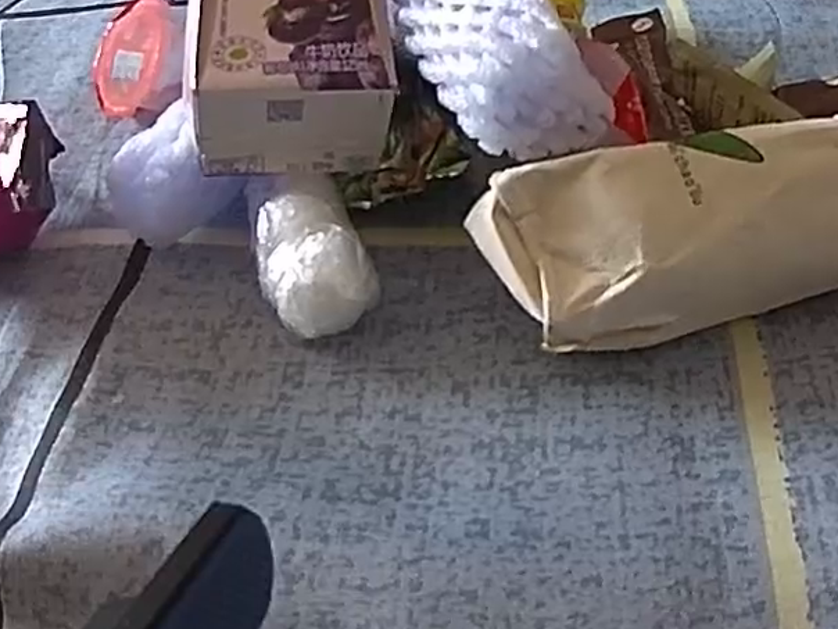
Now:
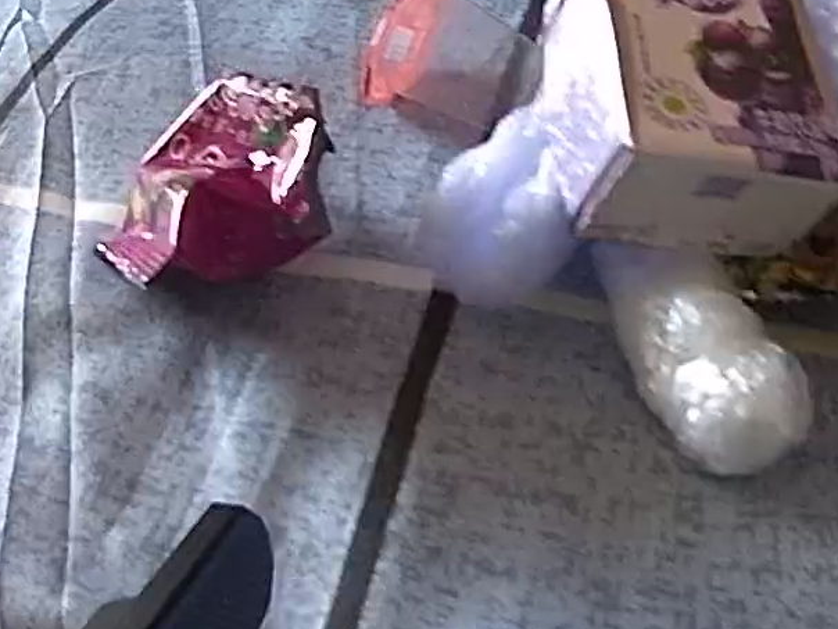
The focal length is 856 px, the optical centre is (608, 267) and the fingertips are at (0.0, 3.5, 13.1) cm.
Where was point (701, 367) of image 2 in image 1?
[281, 253]
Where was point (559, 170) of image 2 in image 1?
[192, 127]
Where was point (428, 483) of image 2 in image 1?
[105, 373]
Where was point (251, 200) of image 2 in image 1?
out of view
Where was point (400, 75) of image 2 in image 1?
[137, 91]
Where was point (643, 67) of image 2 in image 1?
[219, 32]
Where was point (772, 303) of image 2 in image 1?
[375, 205]
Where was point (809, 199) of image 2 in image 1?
[364, 108]
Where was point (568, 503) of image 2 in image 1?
[202, 377]
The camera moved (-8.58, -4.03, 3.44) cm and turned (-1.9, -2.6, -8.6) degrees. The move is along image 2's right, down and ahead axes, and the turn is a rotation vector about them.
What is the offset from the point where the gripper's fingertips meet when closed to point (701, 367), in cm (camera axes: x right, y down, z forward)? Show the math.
In image 1: (281, 253)
Lens distortion: significant, but it mostly cancels in the depth
With the camera's turn undone = (281, 253) rotated by (1.9, 2.6, 8.6) degrees = (332, 180)
Disparity in x = 332 − 701 = -369 px
Pixels from centre = 332 − 608 = -276 px
Depth = (focal length × move right − pixels from centre × move ahead) / disparity = (856 × (-8.58) − (-276) × 3.44) / (-369) = (-7344.48 − (-949.44)) / (-369) = -6395.04 / (-369) = 17.3 cm
Right of the camera = (x − centre x) × depth / focal length = (701 − 608) × 17.3 / 856 = 1.9 cm
Down from the camera = (y − centre y) × depth / focal length = (367 − 267) × 17.3 / 856 = 2.0 cm
Offset = (right, down, depth) − fingertips = (1.9, 2.0, 17.3) − (0.0, 3.5, 13.1) = (1.9, -1.5, 4.2) cm
Between the fingers? no
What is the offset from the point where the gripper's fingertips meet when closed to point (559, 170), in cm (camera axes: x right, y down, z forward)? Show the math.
In image 1: (192, 127)
Lens distortion: too large to triangulate
Depth by eye ≈ 18.0 cm
Right of the camera = (x − centre x) × depth / focal length = (559 − 608) × 18.0 / 856 = -1.0 cm
Down from the camera = (y − centre y) × depth / focal length = (170 − 267) × 18.0 / 856 = -2.0 cm
Offset = (right, down, depth) − fingertips = (-1.0, -2.0, 18.0) − (0.0, 3.5, 13.1) = (-1.0, -5.5, 4.9) cm
Between the fingers? no
